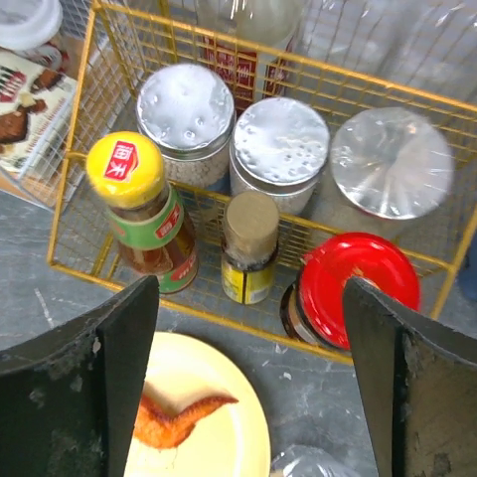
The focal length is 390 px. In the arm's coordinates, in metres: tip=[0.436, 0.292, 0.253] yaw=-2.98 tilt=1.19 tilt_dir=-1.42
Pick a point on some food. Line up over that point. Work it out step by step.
Food: at (158, 429)
Where the gripper would land: (243, 320)
Offset right in the picture: about -0.070 m
Offset up in the picture: about -0.081 m
Picture right, in the arm's axes = (cos(yaw), sin(yaw)) = (cos(-2.98), sin(-2.98)) = (-0.987, -0.161)
Picture up, in the arm's axes = (-sin(yaw), cos(yaw)) = (0.161, -0.987)
Move = offset right * picture right + offset up * picture up = -0.070 * (-0.987, -0.161) + (-0.081) * (0.161, -0.987) = (0.056, 0.091) m
Target = tip + move = (0.436, 0.292) + (0.056, 0.091) = (0.492, 0.383) m
Distance to move = sqrt(0.056^2 + 0.091^2) = 0.107 m
Lined up to begin with (within 0.02 m)? 0.107 >= 0.02, so no
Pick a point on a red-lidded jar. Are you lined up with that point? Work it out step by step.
Red-lidded jar: at (312, 317)
Where the gripper would land: (243, 320)
Offset right in the picture: about 0.036 m
Offset up in the picture: about -0.005 m
Picture right, in the arm's axes = (cos(yaw), sin(yaw)) = (cos(-2.98), sin(-2.98)) = (-0.987, -0.161)
Picture up, in the arm's axes = (-sin(yaw), cos(yaw)) = (0.161, -0.987)
Move = offset right * picture right + offset up * picture up = 0.036 * (-0.987, -0.161) + (-0.005) * (0.161, -0.987) = (-0.036, -0.001) m
Target = tip + move = (0.436, 0.292) + (-0.036, -0.001) = (0.400, 0.291) m
Distance to move = sqrt((-0.036)^2 + (-0.001)^2) = 0.036 m
Lined up (within 0.02 m)? 0.036 >= 0.02, so no
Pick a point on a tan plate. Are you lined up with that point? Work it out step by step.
Tan plate: at (229, 442)
Where the gripper would land: (243, 320)
Offset right in the picture: about -0.010 m
Offset up in the picture: about -0.095 m
Picture right, in the arm's axes = (cos(yaw), sin(yaw)) = (cos(-2.98), sin(-2.98)) = (-0.987, -0.161)
Picture up, in the arm's axes = (-sin(yaw), cos(yaw)) = (0.161, -0.987)
Move = offset right * picture right + offset up * picture up = -0.010 * (-0.987, -0.161) + (-0.095) * (0.161, -0.987) = (-0.005, 0.095) m
Target = tip + move = (0.436, 0.292) + (-0.005, 0.095) = (0.431, 0.387) m
Distance to move = sqrt((-0.005)^2 + 0.095^2) = 0.095 m
Lined up (within 0.02 m)? 0.095 >= 0.02, so no
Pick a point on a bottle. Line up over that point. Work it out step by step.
Bottle: at (252, 74)
Where the gripper would land: (243, 320)
Offset right in the picture: about 0.004 m
Offset up in the picture: about 0.144 m
Picture right, in the arm's axes = (cos(yaw), sin(yaw)) = (cos(-2.98), sin(-2.98)) = (-0.987, -0.161)
Picture up, in the arm's axes = (-sin(yaw), cos(yaw)) = (0.161, -0.987)
Move = offset right * picture right + offset up * picture up = 0.004 * (-0.987, -0.161) + 0.144 * (0.161, -0.987) = (0.019, -0.143) m
Target = tip + move = (0.436, 0.292) + (0.019, -0.143) = (0.455, 0.149) m
Distance to move = sqrt(0.019^2 + (-0.143)^2) = 0.144 m
Lined up to begin with (within 0.02 m)? 0.144 >= 0.02, so no
